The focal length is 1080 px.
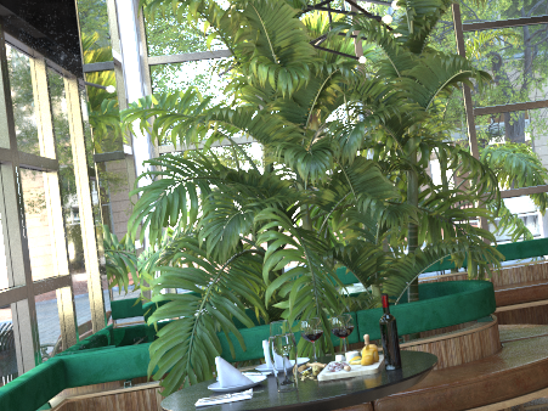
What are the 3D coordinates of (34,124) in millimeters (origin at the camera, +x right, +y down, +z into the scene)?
(-1218, -429, 6000)

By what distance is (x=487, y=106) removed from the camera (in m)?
10.2

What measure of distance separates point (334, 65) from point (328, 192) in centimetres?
88

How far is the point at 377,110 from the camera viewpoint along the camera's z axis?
240 inches

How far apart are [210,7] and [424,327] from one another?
2.15m

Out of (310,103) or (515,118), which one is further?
(515,118)

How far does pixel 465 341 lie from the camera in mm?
5939

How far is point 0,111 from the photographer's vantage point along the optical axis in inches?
234

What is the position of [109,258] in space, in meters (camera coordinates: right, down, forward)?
(-0.85, 0.28, 6.13)

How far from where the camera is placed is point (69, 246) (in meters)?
5.99

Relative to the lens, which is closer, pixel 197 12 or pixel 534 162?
pixel 197 12

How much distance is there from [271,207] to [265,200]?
97 mm

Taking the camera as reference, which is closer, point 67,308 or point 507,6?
point 67,308

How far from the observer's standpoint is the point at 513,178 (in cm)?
1014

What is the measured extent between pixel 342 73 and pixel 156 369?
1828mm

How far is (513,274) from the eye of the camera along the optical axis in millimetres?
9963

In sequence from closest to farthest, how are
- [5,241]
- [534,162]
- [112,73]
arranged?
[5,241] < [112,73] < [534,162]

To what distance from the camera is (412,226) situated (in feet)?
21.9

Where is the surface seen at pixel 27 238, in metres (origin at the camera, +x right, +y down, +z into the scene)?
(-1.24, 0.16, 6.00)

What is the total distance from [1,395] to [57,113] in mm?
1744

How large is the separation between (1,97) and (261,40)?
4.81 ft

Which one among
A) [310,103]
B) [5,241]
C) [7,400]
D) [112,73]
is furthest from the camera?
[112,73]

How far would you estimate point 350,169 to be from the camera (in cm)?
629
